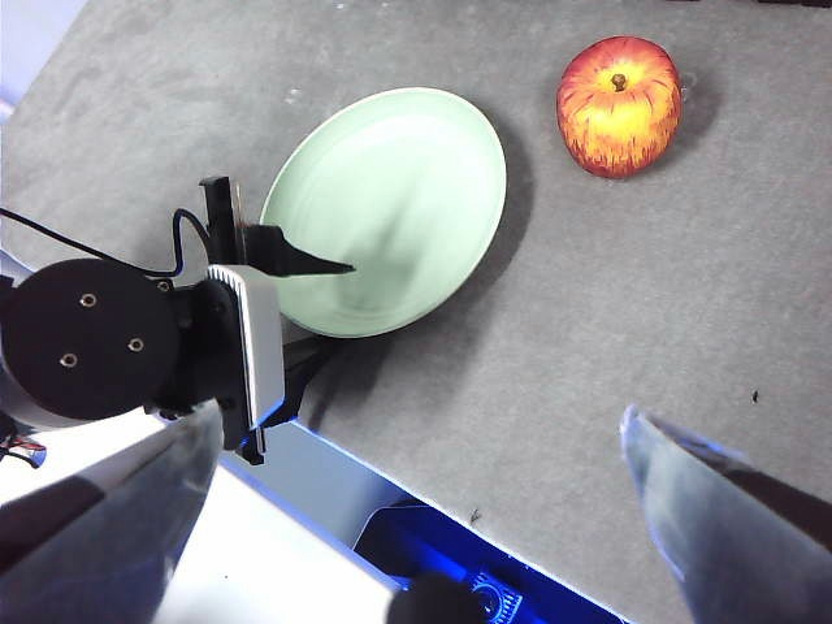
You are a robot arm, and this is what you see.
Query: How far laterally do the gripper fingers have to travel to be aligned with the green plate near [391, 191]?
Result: It comes to 1.0in left.
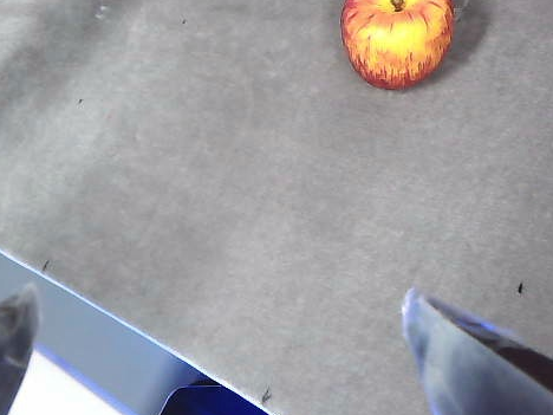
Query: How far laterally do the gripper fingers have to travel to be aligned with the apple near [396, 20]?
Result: It comes to 4.1in right.
